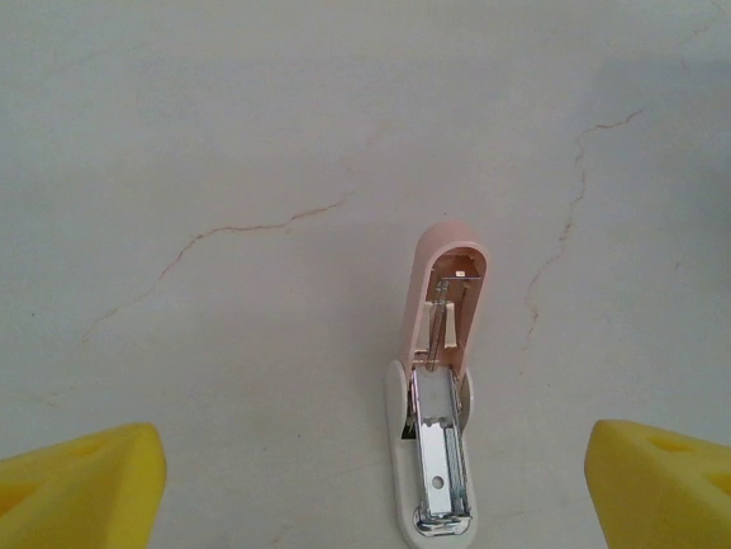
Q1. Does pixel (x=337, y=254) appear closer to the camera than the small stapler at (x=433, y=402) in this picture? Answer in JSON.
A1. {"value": false}

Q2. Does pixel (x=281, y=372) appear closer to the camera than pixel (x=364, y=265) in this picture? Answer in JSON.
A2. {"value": true}

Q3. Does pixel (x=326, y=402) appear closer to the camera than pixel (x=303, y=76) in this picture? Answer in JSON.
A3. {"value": true}

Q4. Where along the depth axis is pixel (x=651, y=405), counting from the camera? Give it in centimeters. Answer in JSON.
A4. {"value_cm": 21.5}

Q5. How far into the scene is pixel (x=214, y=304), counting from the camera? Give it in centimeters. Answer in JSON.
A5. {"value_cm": 20.9}

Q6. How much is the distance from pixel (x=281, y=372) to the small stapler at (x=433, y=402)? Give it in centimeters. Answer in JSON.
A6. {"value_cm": 6.1}

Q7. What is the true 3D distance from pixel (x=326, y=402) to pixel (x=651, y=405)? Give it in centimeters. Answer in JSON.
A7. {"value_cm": 14.1}

